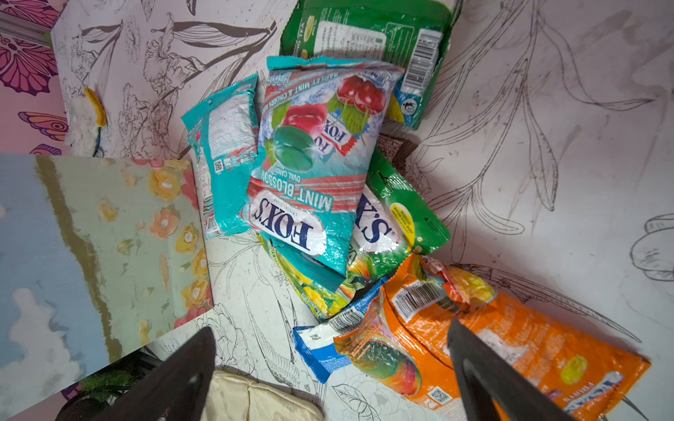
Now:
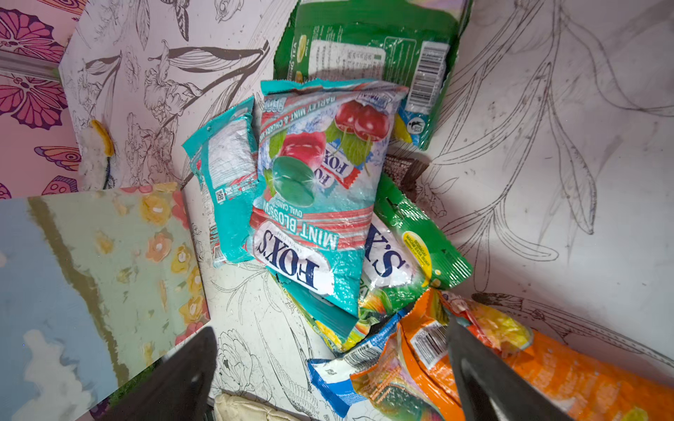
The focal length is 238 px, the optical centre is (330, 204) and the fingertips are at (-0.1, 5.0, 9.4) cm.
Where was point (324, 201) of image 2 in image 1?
[322, 166]
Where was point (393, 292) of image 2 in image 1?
[378, 258]
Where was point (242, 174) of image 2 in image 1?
[242, 146]
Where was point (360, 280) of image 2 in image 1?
[350, 243]
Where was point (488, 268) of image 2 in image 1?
[464, 241]
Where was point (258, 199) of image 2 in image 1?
[256, 170]
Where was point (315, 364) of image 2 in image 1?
[300, 331]
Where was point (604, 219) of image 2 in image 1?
[563, 197]
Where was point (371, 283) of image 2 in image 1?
[359, 249]
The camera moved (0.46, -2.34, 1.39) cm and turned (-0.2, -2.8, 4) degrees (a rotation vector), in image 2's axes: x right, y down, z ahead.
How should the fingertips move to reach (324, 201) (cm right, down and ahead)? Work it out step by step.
In image 1: (322, 166)
Lens distortion: small, but non-square pixels can throw off triangulation
Depth ≈ 15.7 cm
Right of the camera = (x − centre x) × depth / focal length = (324 − 330) × 15.7 / 238 = -0.4 cm
Down from the camera = (y − centre y) × depth / focal length = (201 − 204) × 15.7 / 238 = -0.2 cm
Offset = (right, down, depth) − fingertips = (-0.4, -0.2, 15.7) − (-0.1, 5.0, 9.4) = (-0.3, -5.2, 6.3) cm
Between the fingers? no
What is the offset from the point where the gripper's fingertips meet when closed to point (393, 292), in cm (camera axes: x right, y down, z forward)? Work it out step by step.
In image 1: (378, 258)
Lens distortion: small
With the camera's turn undone = (378, 258) rotated by (0.2, 2.8, -4) degrees = (394, 254)
Disparity in y = 254 − 292 = -38 px
Pixels from centre = 254 − 204 = 50 px
Depth = (focal length × move down − pixels from centre × move ahead) / disparity = (238 × (-2.34) − 50 × 1.39) / (-38) = (-556.92 − 69.5) / (-38) = -626.42 / (-38) = 16.5 cm
Right of the camera ≈ 4.4 cm
Down from the camera ≈ 5.7 cm
Offset = (right, down, depth) − fingertips = (4.4, 5.7, 16.5) − (-0.1, 5.0, 9.4) = (4.5, 0.7, 7.1) cm
Between the fingers? no
